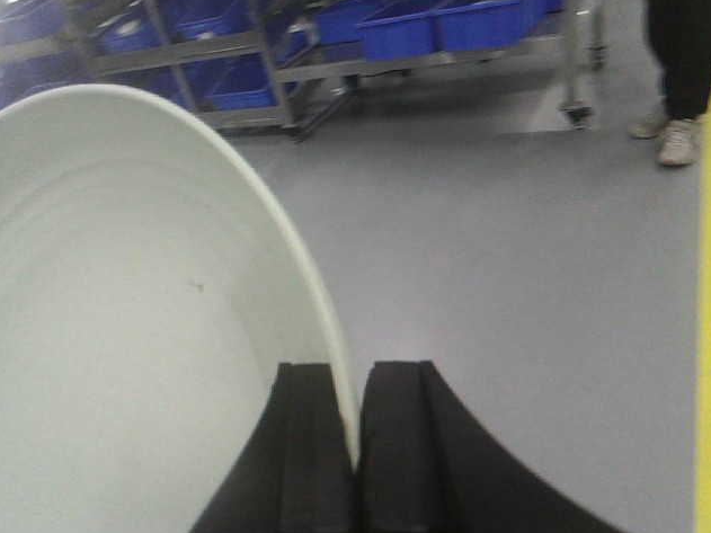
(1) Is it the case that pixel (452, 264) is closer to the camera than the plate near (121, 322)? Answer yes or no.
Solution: No.
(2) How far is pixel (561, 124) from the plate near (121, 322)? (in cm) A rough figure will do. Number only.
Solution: 238
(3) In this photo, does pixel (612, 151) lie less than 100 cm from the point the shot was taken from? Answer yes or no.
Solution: No.
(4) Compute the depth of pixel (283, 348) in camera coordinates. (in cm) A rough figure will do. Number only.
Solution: 14
